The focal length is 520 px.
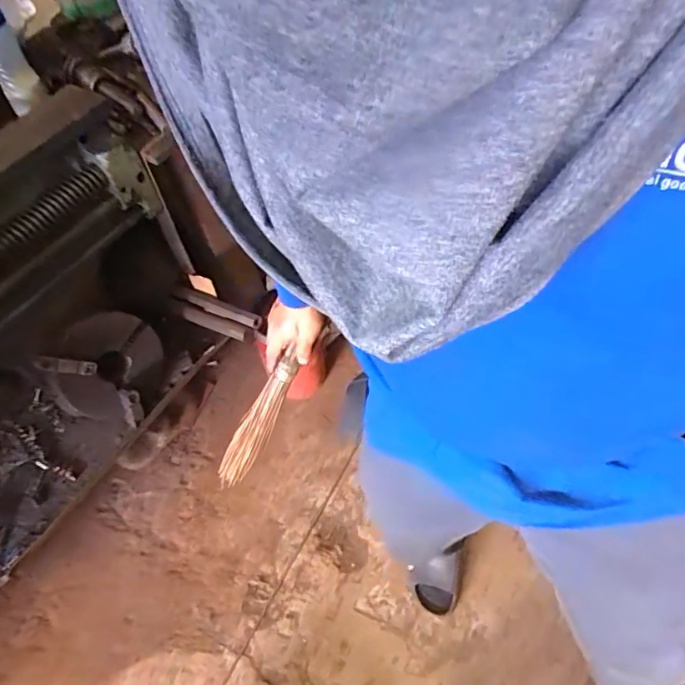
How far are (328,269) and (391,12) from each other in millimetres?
95

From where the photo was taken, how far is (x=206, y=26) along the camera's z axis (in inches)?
5.77

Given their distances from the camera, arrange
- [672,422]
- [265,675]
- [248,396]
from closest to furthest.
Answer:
[672,422]
[265,675]
[248,396]

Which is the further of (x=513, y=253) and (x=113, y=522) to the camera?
(x=113, y=522)

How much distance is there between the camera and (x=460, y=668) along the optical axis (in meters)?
1.06

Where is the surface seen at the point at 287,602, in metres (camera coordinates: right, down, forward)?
(-0.126, 0.589, 1.146)

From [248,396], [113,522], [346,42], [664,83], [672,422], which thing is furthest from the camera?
[248,396]

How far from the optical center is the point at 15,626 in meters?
1.12

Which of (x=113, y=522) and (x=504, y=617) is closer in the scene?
(x=504, y=617)

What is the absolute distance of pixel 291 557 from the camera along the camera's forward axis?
1205 millimetres

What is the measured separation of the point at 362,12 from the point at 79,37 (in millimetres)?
1226

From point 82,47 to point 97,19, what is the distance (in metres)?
0.11

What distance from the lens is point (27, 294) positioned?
0.94 m

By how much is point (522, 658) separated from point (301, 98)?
122.1cm

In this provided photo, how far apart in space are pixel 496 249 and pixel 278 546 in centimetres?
119.9

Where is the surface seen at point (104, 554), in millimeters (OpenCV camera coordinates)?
(-590, 526, 1242)

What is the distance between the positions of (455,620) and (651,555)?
2.293ft

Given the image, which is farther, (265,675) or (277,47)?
(265,675)

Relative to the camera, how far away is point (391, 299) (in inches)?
8.09

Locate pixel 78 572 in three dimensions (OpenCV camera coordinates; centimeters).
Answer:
(-64.4, 56.0, 121.5)

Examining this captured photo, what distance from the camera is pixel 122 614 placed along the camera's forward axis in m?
1.18

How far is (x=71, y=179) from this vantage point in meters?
0.93

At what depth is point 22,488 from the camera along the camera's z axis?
1.09 meters
